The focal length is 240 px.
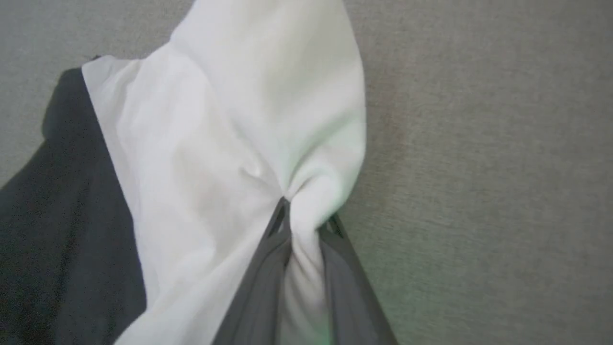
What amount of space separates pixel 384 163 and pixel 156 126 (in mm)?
130

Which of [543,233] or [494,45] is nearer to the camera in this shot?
[543,233]

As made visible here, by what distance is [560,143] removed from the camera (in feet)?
0.403

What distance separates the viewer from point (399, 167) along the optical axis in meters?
0.131

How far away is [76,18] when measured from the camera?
203 mm

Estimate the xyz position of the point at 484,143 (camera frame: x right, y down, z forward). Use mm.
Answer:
(99, -15, 128)

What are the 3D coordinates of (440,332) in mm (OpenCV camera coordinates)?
(68, 80, 115)

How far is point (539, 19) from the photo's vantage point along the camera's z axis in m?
0.142

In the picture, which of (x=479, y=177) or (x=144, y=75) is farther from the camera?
(x=144, y=75)

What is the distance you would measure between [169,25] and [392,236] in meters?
0.213

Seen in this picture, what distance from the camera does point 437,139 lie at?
13.1 centimetres

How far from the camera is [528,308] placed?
111mm

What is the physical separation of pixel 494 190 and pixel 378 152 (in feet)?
0.208

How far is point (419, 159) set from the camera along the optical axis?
130 mm

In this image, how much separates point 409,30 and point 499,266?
146mm

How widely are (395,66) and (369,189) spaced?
0.259 ft

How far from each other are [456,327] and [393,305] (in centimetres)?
3.2

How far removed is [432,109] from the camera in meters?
0.136

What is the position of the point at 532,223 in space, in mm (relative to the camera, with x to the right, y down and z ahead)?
(117, 26, 117)

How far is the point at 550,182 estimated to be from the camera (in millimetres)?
119
